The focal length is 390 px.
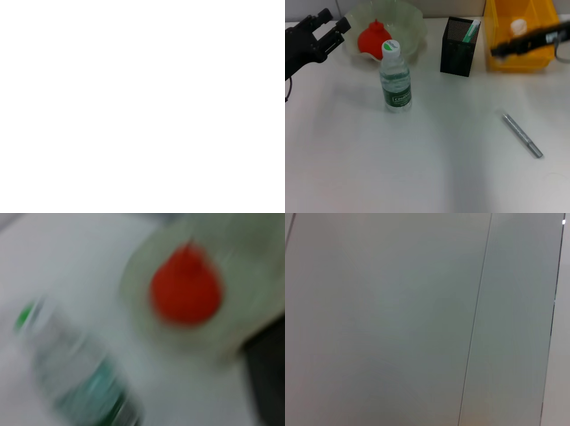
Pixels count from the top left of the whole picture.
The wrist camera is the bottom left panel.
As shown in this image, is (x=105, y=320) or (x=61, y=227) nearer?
(x=105, y=320)

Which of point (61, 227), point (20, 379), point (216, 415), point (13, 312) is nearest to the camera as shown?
point (216, 415)

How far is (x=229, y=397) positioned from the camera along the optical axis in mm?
396

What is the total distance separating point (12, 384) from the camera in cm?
52.1

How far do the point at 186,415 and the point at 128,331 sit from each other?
0.153m

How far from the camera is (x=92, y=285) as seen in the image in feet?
2.017

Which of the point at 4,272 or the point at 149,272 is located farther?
the point at 4,272

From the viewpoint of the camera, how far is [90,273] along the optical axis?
64.0 centimetres

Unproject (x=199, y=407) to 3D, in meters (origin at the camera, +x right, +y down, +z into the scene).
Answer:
(0.059, 0.091, 0.401)

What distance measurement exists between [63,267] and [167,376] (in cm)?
32.4

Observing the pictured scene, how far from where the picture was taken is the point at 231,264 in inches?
20.63

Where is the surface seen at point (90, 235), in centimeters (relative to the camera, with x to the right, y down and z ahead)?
(-9.4, -15.4, 72.8)

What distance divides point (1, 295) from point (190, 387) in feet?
1.337

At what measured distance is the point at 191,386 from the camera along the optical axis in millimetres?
423

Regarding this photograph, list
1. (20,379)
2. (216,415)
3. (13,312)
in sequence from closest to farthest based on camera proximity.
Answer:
(216,415) < (20,379) < (13,312)

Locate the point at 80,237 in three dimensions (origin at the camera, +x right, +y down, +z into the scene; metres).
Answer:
(-0.114, -0.150, 0.733)

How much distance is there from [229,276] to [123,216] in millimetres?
305

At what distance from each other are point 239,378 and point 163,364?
91 mm

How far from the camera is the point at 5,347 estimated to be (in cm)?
57.9

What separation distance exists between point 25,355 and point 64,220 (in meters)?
0.351

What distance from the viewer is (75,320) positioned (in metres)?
0.569

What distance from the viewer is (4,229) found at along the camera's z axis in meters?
0.853

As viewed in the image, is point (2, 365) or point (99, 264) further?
point (99, 264)
